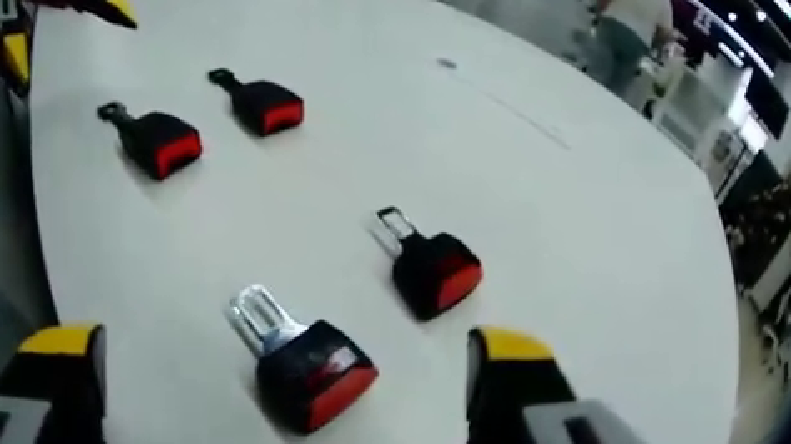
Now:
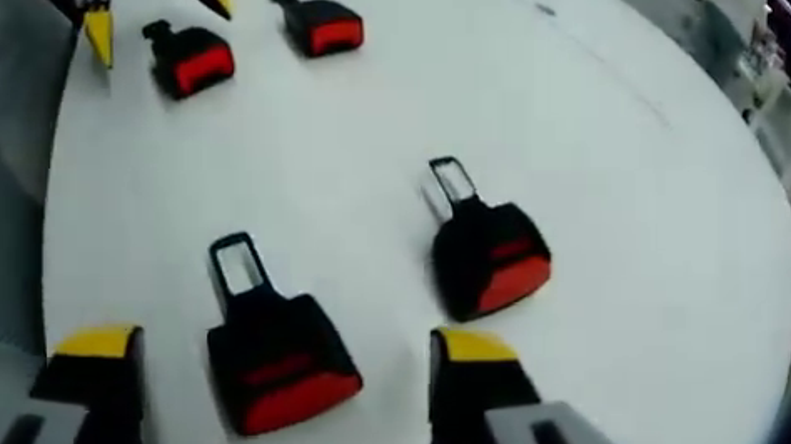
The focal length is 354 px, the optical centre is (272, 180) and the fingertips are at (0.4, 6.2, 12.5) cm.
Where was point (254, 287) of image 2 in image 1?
[278, 325]
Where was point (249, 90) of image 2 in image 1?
[215, 168]
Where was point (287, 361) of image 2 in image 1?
[323, 369]
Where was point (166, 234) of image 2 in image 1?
[180, 293]
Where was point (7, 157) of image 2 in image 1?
out of view
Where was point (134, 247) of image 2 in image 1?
[157, 312]
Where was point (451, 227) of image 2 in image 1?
[403, 258]
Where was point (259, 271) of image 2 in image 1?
[277, 312]
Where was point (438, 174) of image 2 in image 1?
[385, 221]
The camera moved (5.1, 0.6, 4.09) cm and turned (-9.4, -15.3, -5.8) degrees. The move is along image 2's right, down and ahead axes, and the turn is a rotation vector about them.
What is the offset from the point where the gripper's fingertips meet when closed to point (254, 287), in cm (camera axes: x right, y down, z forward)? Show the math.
In image 1: (278, 325)
Lens distortion: small
Corrected for the turn = (278, 325) rotated by (9.4, 15.3, 5.8) degrees = (361, 269)
Shift in x = 361 − 254 = 107 px
Pixels from centre = 361 − 272 = 89 px
Depth = (focal length × move right − pixels from centre × move ahead) ÷ shift = (354 × 5.1 − 89 × 4.09) ÷ 107 = (1805.4 − 364.01) ÷ 107 = 1441.39 ÷ 107 = 13.5 cm
Right of the camera ≈ -0.7 cm
Down from the camera ≈ 4.3 cm
Offset = (right, down, depth) − fingertips = (-0.7, 4.3, 13.5) − (0.4, 6.2, 12.5) = (-1.1, -1.9, 1.0) cm
Between the fingers? no
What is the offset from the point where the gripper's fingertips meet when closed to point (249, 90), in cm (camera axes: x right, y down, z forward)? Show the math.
In image 1: (215, 168)
Lens distortion: small
Corrected for the turn = (215, 168) rotated by (9.4, 15.3, 5.8) degrees = (315, 108)
Shift in x = 315 − 249 = 66 px
Pixels from centre = 315 − 272 = 43 px
Depth = (focal length × move right − pixels from centre × move ahead) ÷ shift = (354 × 5.1 − 43 × 4.09) ÷ 66 = (1805.4 − 175.87) ÷ 66 = 1629.53 ÷ 66 = 24.7 cm
Right of the camera ≈ -1.7 cm
Down from the camera ≈ -6.4 cm
Offset = (right, down, depth) − fingertips = (-1.7, -6.4, 24.7) − (0.4, 6.2, 12.5) = (-2.1, -12.6, 12.2) cm
Between the fingers? no
